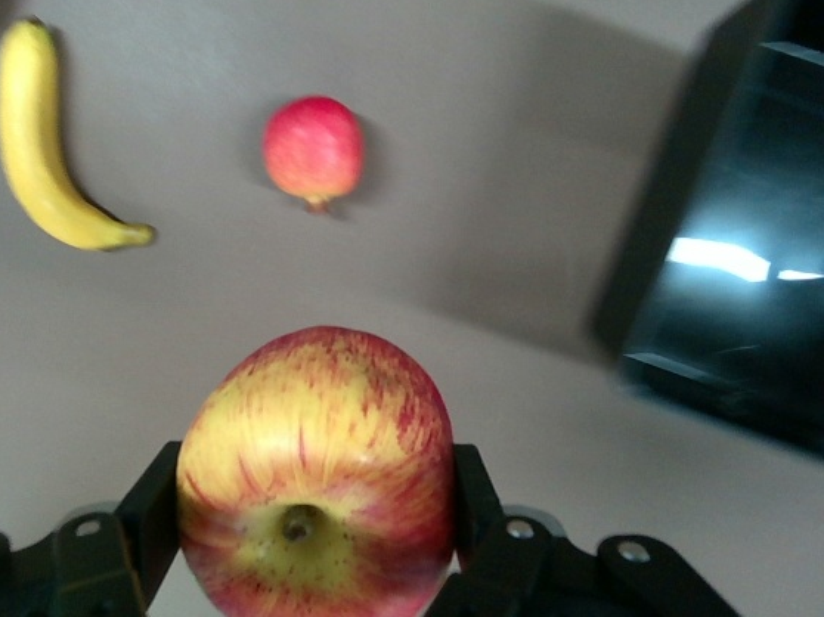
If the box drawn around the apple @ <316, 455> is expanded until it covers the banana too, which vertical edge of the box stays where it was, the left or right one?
right
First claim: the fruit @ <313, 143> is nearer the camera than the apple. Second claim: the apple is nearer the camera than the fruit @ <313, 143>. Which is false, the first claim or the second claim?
the first claim
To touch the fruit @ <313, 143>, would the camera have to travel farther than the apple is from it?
yes
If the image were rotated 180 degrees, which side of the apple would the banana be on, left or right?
right
